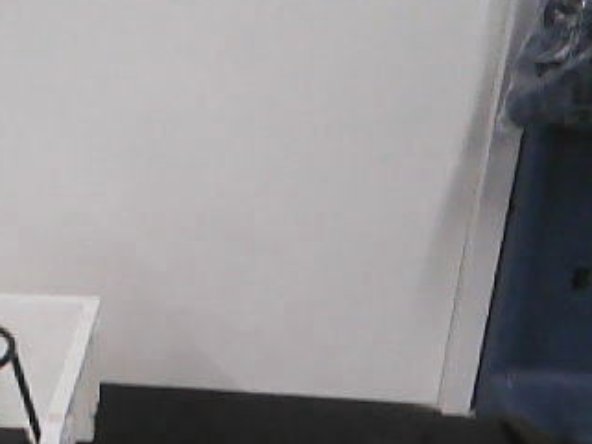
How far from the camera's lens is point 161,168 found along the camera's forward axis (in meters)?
0.727

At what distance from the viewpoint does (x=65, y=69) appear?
695mm

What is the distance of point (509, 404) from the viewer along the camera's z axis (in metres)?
0.742

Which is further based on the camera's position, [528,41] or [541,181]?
[541,181]

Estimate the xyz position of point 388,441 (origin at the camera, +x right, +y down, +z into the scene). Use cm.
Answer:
(7.5, 18.0, 75.2)

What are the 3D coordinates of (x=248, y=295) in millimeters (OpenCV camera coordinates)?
(-41, 63, 771)

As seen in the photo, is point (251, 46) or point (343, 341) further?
point (343, 341)

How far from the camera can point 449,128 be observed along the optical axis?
28.70 inches

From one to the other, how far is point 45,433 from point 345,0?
37.9cm

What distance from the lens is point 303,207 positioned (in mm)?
746

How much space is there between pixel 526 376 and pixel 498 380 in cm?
2.4

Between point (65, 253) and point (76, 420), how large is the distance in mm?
143

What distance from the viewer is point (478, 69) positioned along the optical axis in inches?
28.11

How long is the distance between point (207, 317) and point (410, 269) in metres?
0.175

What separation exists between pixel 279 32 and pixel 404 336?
28.1cm

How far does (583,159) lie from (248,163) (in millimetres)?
254

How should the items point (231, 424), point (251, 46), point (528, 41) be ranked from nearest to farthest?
point (528, 41) < point (251, 46) < point (231, 424)

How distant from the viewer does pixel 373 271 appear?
76.9cm

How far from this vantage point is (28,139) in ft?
2.337

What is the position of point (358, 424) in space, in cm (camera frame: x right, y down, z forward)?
(5.2, 17.1, 77.1)

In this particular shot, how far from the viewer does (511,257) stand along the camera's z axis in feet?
2.439

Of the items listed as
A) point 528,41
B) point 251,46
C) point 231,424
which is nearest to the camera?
point 528,41
